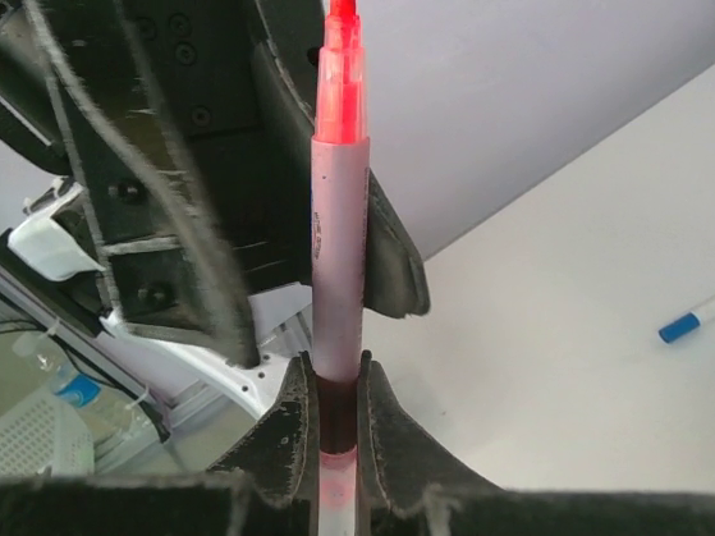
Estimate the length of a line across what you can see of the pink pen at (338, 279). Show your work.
Real span ≈ 1.0 cm
Edges: (312, 279), (363, 279)
Apparent span = 363 − 312 = 51 px
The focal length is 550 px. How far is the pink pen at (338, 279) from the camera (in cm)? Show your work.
Depth = focal length × real span ÷ apparent span = 550 × 1.0 ÷ 51 = 10.8 cm
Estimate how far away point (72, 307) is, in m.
0.497
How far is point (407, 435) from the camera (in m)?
0.093
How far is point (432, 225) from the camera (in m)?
0.819
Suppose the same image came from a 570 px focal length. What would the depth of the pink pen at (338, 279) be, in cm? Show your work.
Depth = focal length × real span ÷ apparent span = 570 × 1.0 ÷ 51 = 11.2 cm
